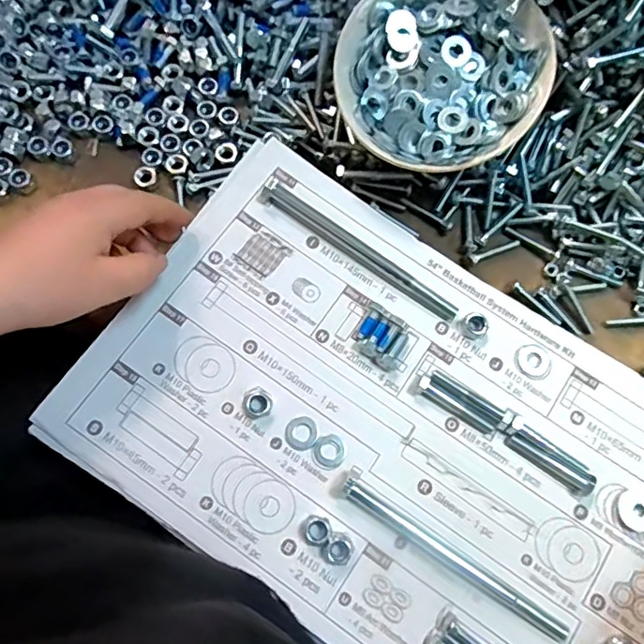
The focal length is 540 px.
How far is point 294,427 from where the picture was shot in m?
0.33

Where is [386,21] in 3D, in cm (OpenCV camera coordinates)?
(4.3, -20.0, 36.0)

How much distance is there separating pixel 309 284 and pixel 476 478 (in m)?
0.16

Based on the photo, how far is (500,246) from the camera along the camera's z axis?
389mm

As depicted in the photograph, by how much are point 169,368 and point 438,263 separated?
0.618 ft

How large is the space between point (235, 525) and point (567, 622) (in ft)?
0.65

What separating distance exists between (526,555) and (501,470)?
0.05 metres

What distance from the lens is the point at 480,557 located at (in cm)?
31.6

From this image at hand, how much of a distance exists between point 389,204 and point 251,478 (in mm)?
214

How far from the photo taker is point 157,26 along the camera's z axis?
16.45 inches

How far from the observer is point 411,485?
326 millimetres

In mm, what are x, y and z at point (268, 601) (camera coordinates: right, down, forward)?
(-27, 143, 275)

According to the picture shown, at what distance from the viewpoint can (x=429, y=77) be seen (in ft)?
1.18

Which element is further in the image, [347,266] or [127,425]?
[347,266]

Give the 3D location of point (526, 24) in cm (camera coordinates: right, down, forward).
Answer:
(13.4, -19.5, 35.4)

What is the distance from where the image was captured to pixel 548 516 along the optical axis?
32.3 cm

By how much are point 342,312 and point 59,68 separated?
11.09 inches

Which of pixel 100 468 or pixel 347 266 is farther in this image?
pixel 347 266

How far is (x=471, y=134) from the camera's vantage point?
0.36m

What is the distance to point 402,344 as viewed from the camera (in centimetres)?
34.4

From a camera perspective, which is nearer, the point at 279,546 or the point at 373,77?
the point at 279,546
